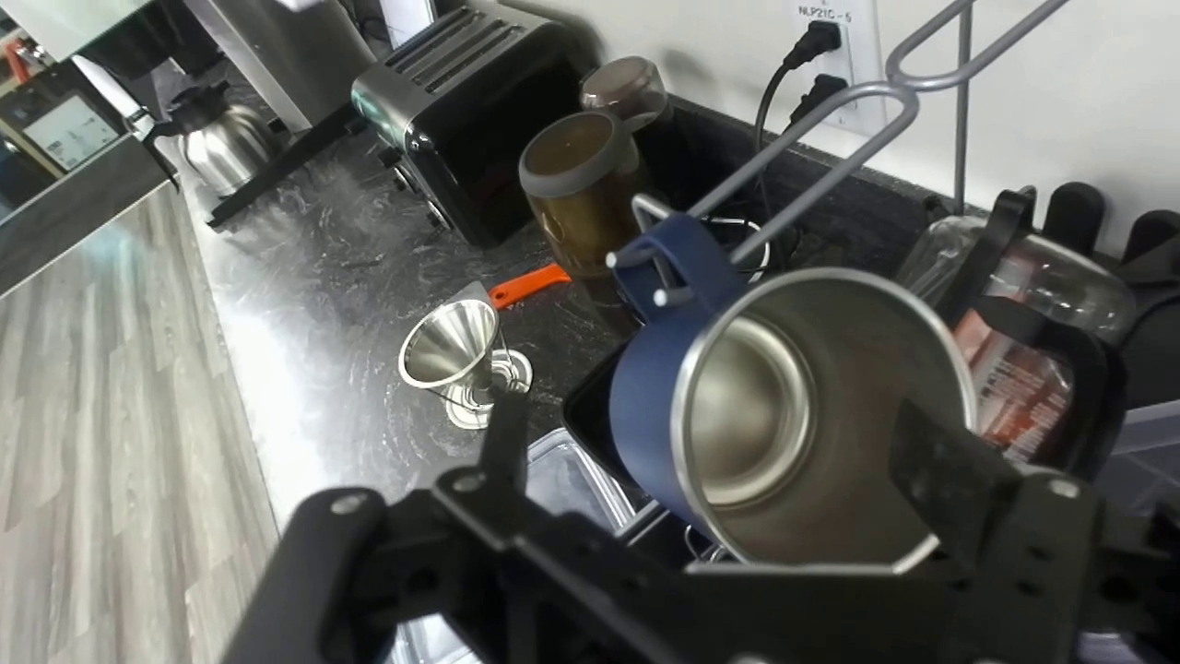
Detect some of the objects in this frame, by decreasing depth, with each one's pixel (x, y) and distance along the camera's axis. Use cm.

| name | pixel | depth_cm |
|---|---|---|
| stainless steel carafe | [226, 144] | 124.0 |
| black toaster | [455, 108] | 74.6 |
| brown jar | [580, 177] | 51.3 |
| black power plug | [824, 87] | 49.6 |
| black power plug | [820, 38] | 46.5 |
| white power outlet | [859, 58] | 46.4 |
| clear plastic container | [1023, 393] | 29.5 |

